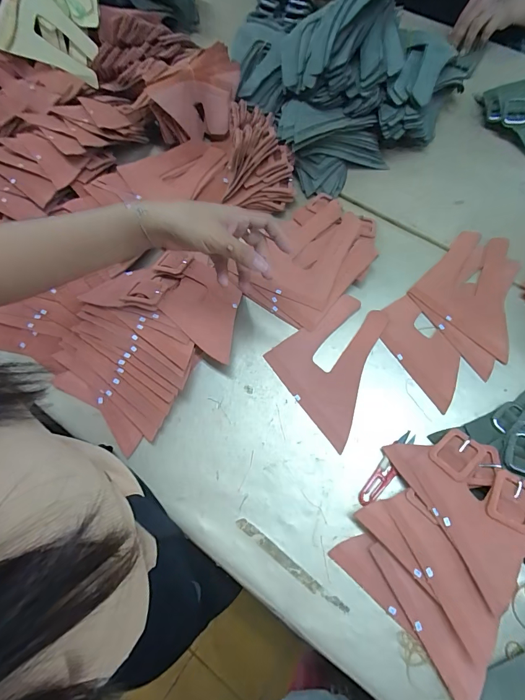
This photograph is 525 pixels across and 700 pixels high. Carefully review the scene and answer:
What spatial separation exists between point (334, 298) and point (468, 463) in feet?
0.883

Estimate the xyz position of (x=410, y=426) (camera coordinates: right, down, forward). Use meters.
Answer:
(0.190, 0.096, 0.436)

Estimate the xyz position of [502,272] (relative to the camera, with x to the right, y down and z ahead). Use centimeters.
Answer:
(36.3, -11.8, 48.9)

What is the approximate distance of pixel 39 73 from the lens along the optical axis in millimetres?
707

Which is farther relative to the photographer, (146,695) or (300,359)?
(146,695)

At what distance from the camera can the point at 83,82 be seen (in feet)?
2.257

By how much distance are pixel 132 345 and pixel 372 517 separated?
0.363 m

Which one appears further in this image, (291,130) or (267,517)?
(291,130)

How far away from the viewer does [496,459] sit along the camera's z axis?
38.4 cm

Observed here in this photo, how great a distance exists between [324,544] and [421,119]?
61.7 centimetres

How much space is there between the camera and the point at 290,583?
40.5 centimetres

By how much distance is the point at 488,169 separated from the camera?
0.552 metres

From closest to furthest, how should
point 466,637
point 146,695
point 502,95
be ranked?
point 466,637
point 502,95
point 146,695

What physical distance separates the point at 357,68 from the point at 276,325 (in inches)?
16.28

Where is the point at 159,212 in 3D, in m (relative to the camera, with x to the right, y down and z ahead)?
(-0.096, -0.134, 0.353)

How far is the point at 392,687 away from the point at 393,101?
74.1 cm

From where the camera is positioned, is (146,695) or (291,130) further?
(146,695)

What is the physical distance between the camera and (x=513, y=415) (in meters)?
0.407

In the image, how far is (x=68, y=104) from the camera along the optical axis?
2.169 feet

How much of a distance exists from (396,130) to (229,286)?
364 mm

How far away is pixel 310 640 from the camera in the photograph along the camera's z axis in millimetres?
385

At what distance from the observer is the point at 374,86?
1.629 feet

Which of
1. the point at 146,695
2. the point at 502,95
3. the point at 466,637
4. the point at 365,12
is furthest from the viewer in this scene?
the point at 146,695
